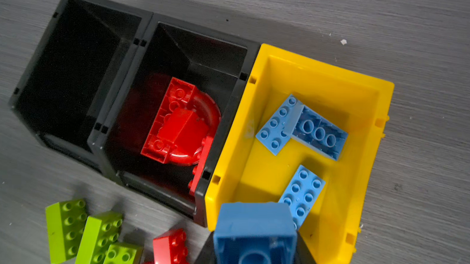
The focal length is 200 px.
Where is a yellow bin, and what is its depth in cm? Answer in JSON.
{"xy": [327, 83], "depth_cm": 18.2}
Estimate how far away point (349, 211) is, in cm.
15.3
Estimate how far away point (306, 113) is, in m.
0.206
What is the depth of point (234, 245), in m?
0.077
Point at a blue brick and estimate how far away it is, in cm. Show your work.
Pixel: (253, 251)
Edges: (214, 252), (295, 252)
Size in the image = 295 - 214 = 81 px
Physical size ≈ 3.0 cm
Distance from the camera = focal length × physical size / size in the image = 200 × 3.0 / 81 = 7.4 cm
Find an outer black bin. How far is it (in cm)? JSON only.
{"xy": [106, 3], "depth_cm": 21.9}
